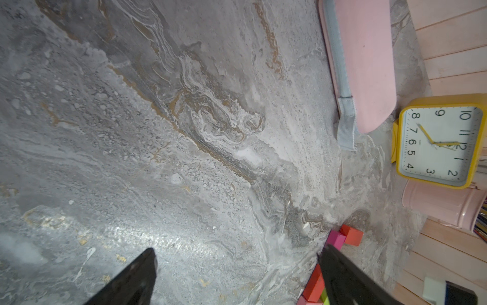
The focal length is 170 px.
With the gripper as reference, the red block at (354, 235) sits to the right.
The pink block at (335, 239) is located 0.275 m from the end effector's fingertips.
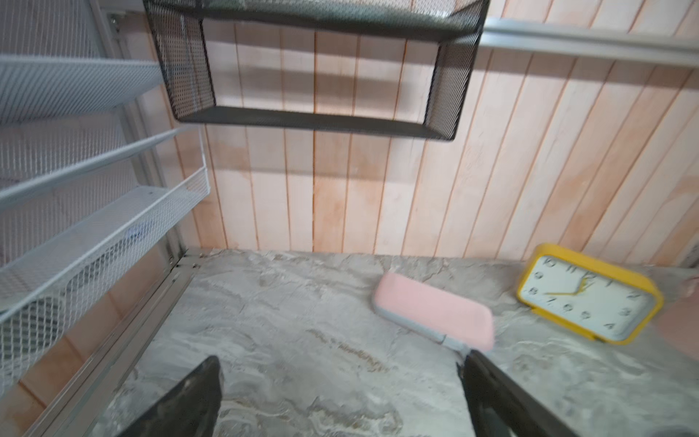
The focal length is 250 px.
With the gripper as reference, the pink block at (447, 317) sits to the right.
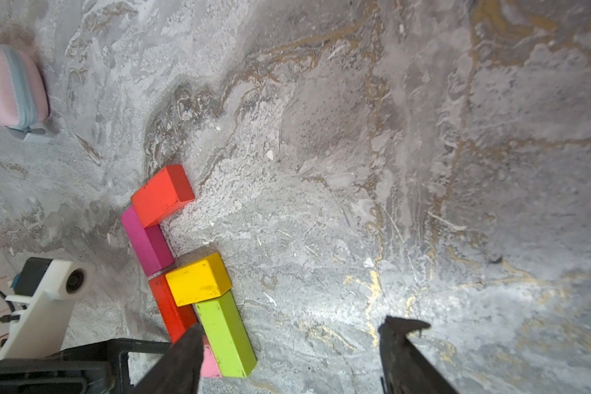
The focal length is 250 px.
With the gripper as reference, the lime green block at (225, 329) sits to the left.
